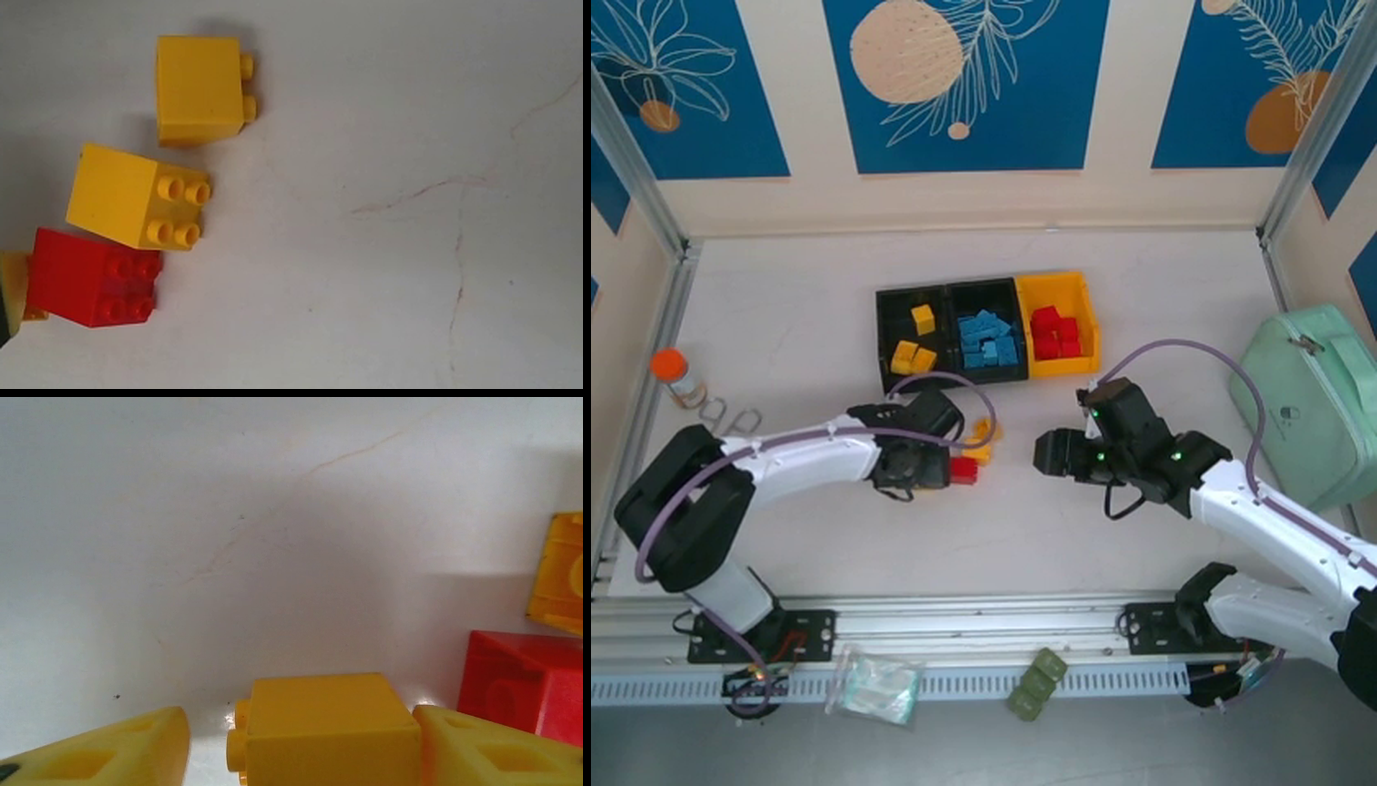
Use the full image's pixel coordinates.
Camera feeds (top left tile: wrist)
[request] What distance separates the red brick at pixel (97, 280) from the camera? No need to be exact.
[reply] 8 inches
[request] From the image, estimate how long the red brick at pixel (97, 280) really is. No need to be exact.
[reply] 2 inches
[request] i wonder if the red brick at pixel (97, 280) is wider than 0.6 inches
[reply] Yep
